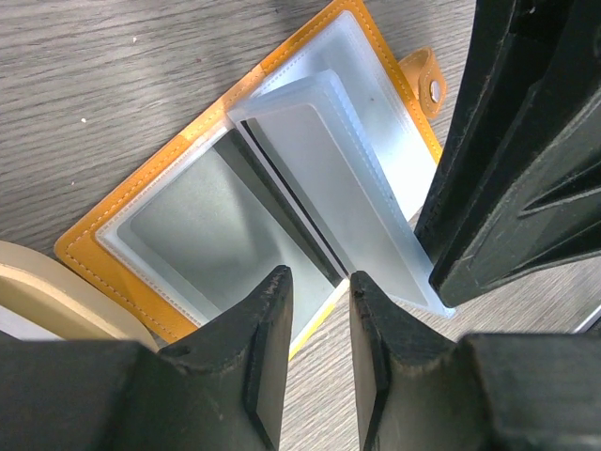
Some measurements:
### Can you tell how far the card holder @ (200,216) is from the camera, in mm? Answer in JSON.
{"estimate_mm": 157}

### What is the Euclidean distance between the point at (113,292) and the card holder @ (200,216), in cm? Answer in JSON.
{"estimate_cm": 4.0}

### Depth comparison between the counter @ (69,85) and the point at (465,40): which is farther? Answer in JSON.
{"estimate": "point at (465,40)"}

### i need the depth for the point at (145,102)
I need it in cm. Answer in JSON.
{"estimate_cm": 14.6}

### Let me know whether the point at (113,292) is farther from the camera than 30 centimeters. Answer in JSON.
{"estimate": false}

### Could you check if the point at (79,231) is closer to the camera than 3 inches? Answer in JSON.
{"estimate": false}

